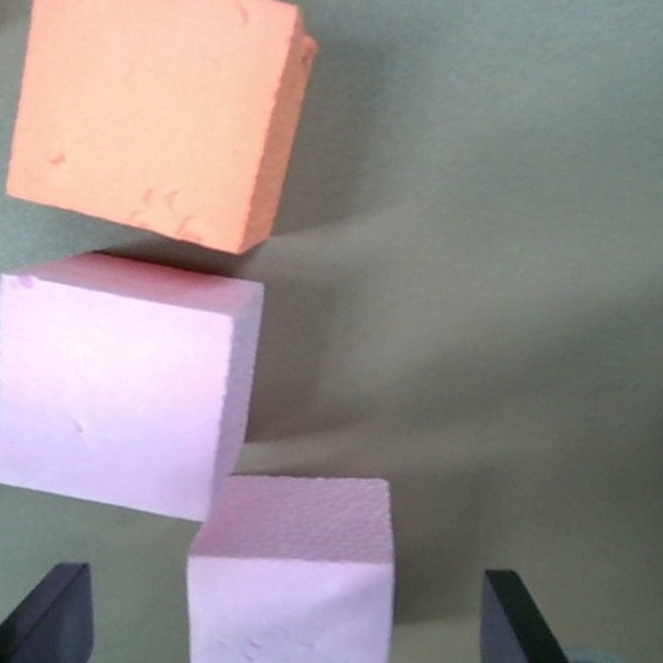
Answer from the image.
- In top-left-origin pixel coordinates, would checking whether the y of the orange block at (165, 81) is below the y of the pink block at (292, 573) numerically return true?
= yes
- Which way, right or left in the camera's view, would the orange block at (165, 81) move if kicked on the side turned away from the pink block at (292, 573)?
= right
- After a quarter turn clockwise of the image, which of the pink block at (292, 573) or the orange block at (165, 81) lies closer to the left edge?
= the pink block
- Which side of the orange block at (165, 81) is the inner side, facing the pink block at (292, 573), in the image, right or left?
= right
